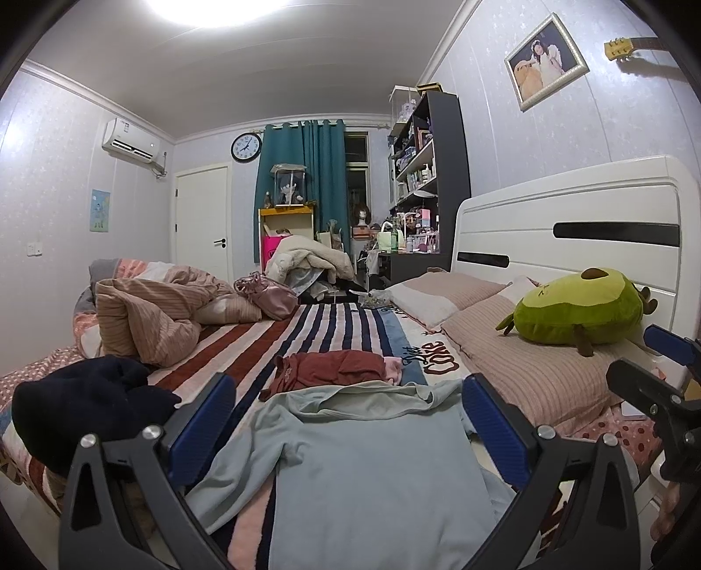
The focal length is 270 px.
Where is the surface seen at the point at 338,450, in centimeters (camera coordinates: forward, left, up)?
(38.8, 1.6, -25.2)

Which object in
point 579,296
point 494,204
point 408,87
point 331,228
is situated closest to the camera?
point 579,296

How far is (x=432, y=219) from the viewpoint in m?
2.251

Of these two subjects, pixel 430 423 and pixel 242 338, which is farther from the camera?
pixel 242 338

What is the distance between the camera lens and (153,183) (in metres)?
2.528

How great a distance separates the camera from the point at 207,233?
309.8 cm

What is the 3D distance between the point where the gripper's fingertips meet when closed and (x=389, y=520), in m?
0.270

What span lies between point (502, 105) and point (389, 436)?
164.7cm

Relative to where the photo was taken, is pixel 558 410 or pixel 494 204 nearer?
pixel 558 410

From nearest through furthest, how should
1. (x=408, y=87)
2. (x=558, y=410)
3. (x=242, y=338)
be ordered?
1. (x=558, y=410)
2. (x=242, y=338)
3. (x=408, y=87)

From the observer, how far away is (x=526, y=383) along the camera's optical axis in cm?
41.7

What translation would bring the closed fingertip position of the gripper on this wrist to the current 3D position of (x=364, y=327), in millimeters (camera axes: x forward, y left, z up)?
(969, -67, -92)

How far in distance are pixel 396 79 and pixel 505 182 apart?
188.6 centimetres

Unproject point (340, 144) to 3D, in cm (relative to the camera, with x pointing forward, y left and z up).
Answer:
(289.5, 9.4, 184.4)

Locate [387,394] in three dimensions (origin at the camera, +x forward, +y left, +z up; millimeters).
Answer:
(528, -82, -204)

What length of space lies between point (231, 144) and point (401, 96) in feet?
7.300

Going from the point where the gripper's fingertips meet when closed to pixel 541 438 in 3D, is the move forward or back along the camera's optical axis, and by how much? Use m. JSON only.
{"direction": "back", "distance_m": 0.069}

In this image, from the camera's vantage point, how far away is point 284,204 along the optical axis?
290.3cm

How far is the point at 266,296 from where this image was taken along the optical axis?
3.825 ft

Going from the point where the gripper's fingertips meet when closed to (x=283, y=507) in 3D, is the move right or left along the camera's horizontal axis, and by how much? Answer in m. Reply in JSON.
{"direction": "left", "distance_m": 0.085}

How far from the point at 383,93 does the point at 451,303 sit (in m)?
2.671

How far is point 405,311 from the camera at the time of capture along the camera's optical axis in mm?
1241

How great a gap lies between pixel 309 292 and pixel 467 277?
1234 millimetres

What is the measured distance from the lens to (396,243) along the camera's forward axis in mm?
1713

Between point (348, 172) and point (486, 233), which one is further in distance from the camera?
point (348, 172)

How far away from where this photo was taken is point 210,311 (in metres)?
1.056

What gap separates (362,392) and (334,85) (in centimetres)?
298.2
